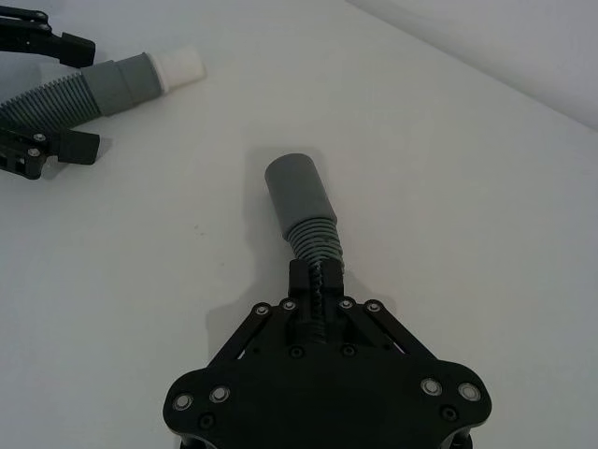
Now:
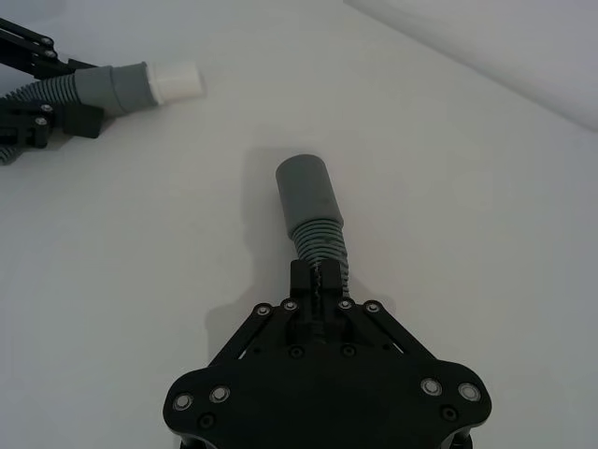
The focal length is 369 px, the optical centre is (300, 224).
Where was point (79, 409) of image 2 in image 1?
[83, 411]
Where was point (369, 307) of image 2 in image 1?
[370, 306]
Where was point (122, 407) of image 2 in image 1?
[125, 409]
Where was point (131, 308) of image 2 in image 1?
[134, 311]
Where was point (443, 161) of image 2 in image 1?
[443, 164]
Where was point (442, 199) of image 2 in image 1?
[442, 203]
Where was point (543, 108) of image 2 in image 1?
[543, 112]
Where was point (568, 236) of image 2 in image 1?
[568, 239]
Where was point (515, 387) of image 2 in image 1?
[515, 390]
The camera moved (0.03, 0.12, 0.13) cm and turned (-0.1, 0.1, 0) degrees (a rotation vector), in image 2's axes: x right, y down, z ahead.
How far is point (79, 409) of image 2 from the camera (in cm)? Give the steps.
Same point in image 1: (83, 411)
Lens distortion: small
Corrected for the turn = (83, 411) rotated by (0.1, -0.1, 0) degrees = (82, 410)
Shift in x = 82 - 79 = 3 px, too small to triangulate
Depth ~ 14.0 cm
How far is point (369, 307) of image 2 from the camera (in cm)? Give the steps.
Same point in image 1: (370, 306)
Lens distortion: small
Corrected for the turn = (370, 306) rotated by (0.1, -0.1, 0) degrees = (369, 305)
Shift in y = 305 - 307 = -2 px, too small to triangulate
Depth ~ 14.5 cm
